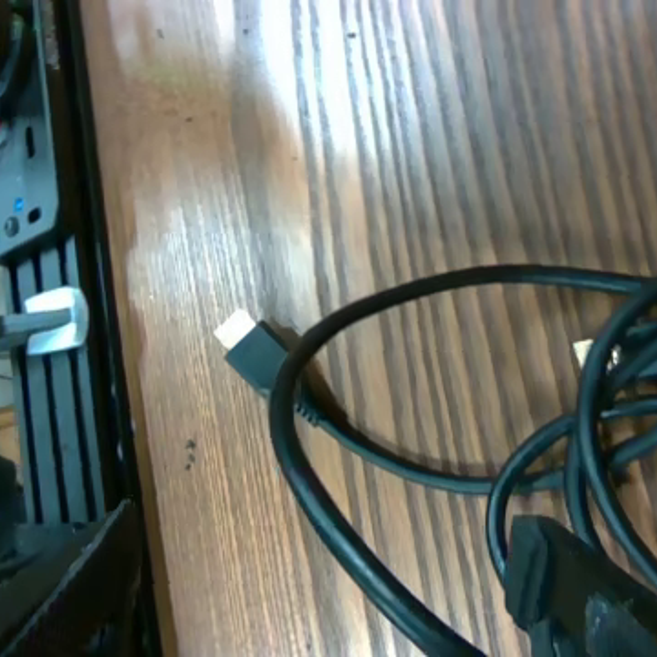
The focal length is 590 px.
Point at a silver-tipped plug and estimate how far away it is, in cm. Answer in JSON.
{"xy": [241, 342], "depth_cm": 22.0}
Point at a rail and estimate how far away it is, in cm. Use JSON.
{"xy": [53, 274], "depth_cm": 26.8}
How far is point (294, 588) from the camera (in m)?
0.218
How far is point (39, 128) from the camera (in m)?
0.265
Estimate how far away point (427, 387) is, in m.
0.193
